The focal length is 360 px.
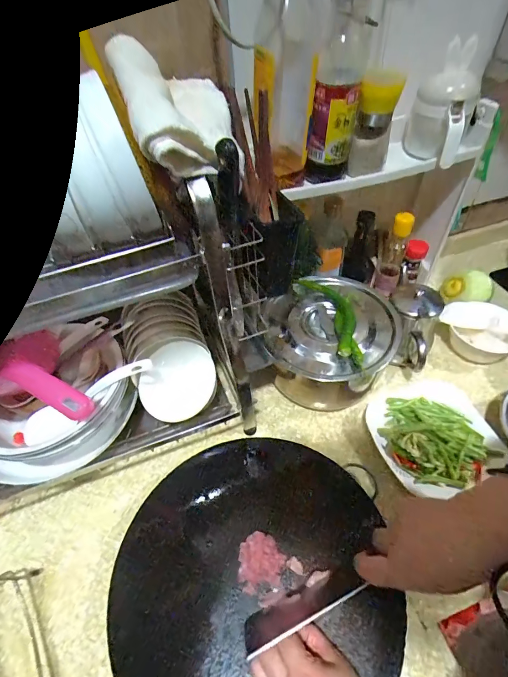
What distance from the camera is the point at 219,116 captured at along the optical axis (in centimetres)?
35.5

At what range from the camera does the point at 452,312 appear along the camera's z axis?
660 mm

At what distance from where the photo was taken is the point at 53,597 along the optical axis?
463mm

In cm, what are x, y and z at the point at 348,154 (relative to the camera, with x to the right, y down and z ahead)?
(13.2, -25.6, 49.7)

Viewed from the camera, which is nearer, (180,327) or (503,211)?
(180,327)

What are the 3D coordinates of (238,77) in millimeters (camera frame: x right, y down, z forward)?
(-20, -328, 449)

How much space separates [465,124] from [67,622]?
33.70 inches

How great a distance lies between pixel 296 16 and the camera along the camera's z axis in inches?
15.80

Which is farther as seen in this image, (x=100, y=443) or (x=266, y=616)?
(x=100, y=443)

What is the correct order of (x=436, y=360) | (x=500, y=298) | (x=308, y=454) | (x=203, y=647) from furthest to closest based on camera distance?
(x=500, y=298)
(x=436, y=360)
(x=308, y=454)
(x=203, y=647)

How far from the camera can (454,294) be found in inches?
28.17

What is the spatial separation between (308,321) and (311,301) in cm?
4.6

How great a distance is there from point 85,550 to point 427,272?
78.4cm

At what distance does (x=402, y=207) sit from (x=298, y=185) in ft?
0.81

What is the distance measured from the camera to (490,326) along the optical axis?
0.63 meters

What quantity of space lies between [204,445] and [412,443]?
0.32 m

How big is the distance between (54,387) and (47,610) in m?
0.31

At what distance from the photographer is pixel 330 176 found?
0.52m

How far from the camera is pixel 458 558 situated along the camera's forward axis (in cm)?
34.1

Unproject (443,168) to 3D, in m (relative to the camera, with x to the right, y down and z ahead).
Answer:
(0.285, -0.255, 0.536)

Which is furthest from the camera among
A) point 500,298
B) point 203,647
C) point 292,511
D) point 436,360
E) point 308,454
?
point 500,298

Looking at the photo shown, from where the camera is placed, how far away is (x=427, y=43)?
1.610ft

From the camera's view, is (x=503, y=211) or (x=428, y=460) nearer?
(x=428, y=460)
